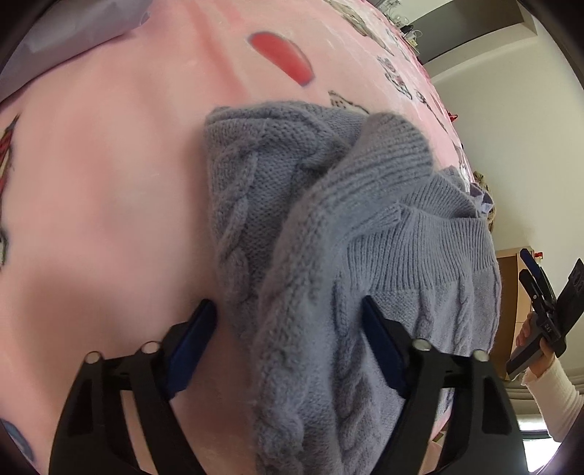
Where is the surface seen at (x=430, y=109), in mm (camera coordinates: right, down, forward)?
(349, -334, 398)

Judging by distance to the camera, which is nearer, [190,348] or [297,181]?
[190,348]

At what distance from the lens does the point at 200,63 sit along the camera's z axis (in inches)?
4.66

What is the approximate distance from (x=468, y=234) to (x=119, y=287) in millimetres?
266

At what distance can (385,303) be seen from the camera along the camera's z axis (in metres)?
0.130

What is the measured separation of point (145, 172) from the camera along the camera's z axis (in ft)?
0.320

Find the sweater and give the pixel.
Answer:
(328, 227)

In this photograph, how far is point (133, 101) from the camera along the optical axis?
0.304ft

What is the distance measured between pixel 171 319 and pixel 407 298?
14.4 centimetres

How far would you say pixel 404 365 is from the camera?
61 millimetres

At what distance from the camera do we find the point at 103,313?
0.078 meters

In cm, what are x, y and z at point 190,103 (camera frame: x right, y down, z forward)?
(-6.3, -9.1, 11.4)

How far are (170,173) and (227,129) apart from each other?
3.9 cm

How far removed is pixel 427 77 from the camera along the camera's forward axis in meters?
0.600

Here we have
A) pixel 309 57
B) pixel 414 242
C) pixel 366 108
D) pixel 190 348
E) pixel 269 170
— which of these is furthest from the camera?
pixel 366 108

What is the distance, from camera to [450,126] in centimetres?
53.8

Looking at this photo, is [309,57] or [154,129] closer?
[154,129]
